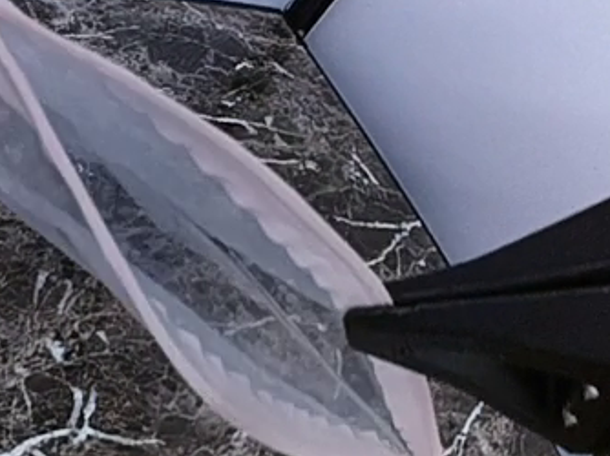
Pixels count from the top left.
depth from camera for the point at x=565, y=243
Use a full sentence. The estimated depth of the point at x=565, y=243 from the camera is 140 mm.
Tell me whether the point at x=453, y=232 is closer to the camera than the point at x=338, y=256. Nope
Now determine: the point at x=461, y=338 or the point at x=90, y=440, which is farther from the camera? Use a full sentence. Of the point at x=461, y=338 and the point at x=90, y=440, the more remote from the camera is the point at x=90, y=440.
